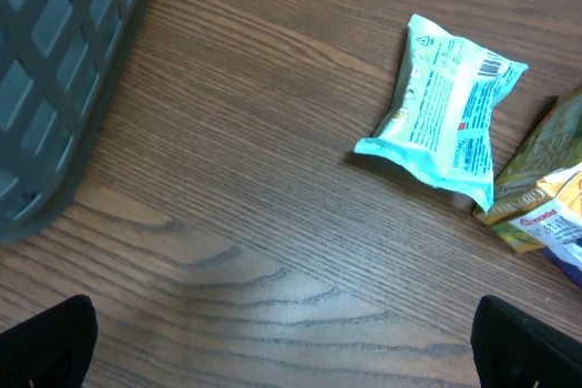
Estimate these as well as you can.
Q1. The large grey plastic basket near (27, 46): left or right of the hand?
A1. Left

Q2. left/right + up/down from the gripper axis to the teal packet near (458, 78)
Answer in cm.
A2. Right: 11.8 centimetres, up: 3.5 centimetres

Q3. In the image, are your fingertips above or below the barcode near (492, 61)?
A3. Below

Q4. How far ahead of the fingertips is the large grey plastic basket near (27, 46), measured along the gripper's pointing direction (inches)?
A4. 2.4 inches

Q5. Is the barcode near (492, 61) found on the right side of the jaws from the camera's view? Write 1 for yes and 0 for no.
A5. 1

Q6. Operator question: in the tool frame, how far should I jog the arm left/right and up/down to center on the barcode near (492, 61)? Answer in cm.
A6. Right: 14.4 centimetres, up: 4.4 centimetres

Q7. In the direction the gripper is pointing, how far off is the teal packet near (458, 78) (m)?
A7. 0.172 metres

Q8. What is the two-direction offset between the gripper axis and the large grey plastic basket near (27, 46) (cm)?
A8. Left: 8.5 centimetres, up: 6.3 centimetres

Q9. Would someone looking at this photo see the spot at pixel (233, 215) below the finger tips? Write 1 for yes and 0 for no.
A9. 0

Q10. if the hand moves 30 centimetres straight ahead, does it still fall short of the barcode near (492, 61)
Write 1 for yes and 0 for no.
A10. 0

